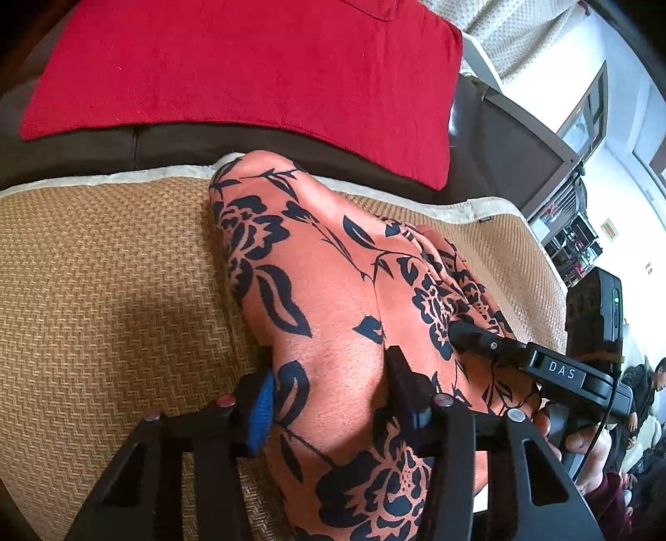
Operator: Out of the red cushion @ (249,71) and the point at (252,242), which is closer in?
Robot: point at (252,242)
Operator: From this vantage point, how far off is the point at (220,299)? Answer in centimeters. Number only.
Robot: 19.2
Operator: Does the point at (273,435) fall at a range of less than 20 centimeters from the camera?
Robot: yes
